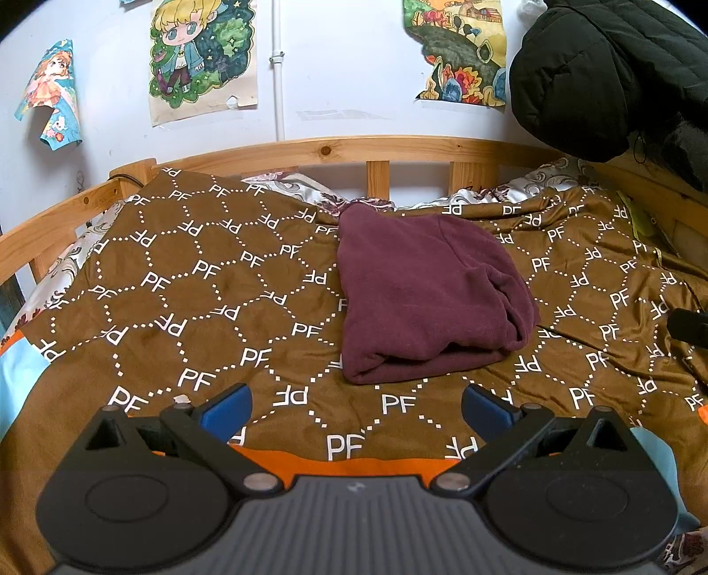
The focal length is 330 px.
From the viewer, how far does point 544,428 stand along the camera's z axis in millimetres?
76

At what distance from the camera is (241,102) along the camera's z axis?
0.58 m

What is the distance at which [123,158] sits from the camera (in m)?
0.58

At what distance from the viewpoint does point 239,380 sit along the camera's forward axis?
1.014 ft

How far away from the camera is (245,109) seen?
594 millimetres

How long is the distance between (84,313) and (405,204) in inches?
25.78

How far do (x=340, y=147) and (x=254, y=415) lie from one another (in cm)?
54.5

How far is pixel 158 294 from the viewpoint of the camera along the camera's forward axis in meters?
0.34

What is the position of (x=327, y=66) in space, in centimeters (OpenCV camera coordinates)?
(-6.5, -52.5, 57.1)

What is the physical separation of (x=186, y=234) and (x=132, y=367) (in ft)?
0.73

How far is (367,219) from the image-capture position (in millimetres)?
451

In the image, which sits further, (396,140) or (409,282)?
(396,140)

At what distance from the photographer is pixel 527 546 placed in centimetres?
3.7

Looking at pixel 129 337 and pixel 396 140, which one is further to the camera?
pixel 396 140

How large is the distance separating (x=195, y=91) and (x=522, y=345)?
2.558ft

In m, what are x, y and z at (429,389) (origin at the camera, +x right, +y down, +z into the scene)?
(0.071, 0.081, 0.316)

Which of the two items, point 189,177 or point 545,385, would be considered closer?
point 545,385

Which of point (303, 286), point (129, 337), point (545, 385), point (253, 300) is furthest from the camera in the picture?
point (303, 286)

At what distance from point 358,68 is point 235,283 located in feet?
1.79

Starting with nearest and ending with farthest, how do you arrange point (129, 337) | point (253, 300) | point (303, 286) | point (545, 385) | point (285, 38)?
point (129, 337), point (545, 385), point (253, 300), point (303, 286), point (285, 38)

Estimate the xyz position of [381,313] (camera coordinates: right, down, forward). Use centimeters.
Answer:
(2.3, 0.5, 31.1)

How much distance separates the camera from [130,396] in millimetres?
236

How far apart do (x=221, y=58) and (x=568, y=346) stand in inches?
32.66
